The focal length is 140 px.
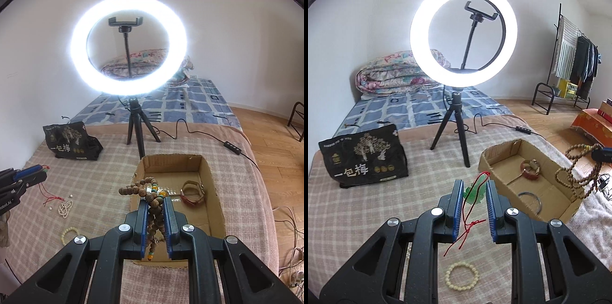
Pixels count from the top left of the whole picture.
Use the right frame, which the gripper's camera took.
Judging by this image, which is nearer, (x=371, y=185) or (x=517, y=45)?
(x=371, y=185)

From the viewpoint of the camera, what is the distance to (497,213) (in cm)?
7.6

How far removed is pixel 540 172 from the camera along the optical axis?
0.380 m

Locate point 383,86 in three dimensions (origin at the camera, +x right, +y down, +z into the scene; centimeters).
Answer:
(-57.6, -47.1, 87.3)

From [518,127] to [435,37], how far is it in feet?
4.350

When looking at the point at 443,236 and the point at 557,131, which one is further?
the point at 557,131

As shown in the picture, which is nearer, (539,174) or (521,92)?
(539,174)

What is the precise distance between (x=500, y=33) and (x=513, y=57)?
1.313ft

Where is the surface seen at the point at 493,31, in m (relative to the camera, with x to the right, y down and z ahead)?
(0.361, -1.422, 1.229)

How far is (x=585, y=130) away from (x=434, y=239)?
6.074 ft

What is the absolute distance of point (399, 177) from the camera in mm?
355

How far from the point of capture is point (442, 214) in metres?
0.078

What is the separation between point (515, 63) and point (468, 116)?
5.042 ft

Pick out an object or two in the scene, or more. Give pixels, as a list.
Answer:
- checked blanket (356, 210)
- red cord (467, 226)
- pale bead bracelet (462, 276)

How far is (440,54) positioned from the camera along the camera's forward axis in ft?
2.938

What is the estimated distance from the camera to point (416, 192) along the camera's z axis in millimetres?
331

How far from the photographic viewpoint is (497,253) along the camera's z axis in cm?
22.1

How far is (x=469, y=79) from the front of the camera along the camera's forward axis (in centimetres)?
30.7
